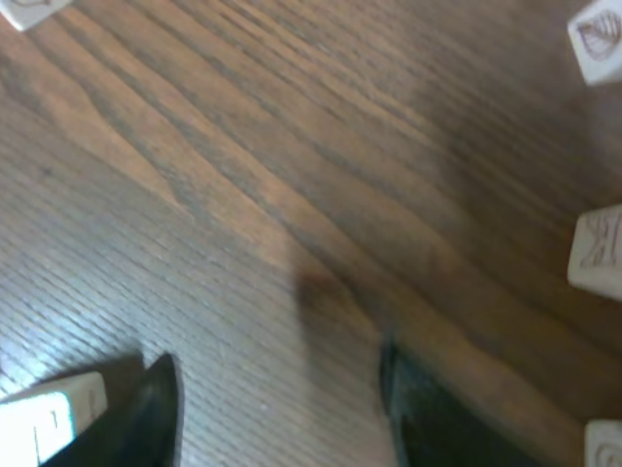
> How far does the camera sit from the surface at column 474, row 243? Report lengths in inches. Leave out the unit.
7.0
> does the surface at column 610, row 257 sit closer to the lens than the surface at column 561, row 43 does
yes
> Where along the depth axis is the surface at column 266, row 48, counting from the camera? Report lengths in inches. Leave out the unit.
7.0
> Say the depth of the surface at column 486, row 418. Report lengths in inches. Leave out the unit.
2.5
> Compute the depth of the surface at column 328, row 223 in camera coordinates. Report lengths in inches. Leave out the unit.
6.7
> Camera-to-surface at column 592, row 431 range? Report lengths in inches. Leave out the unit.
6.6
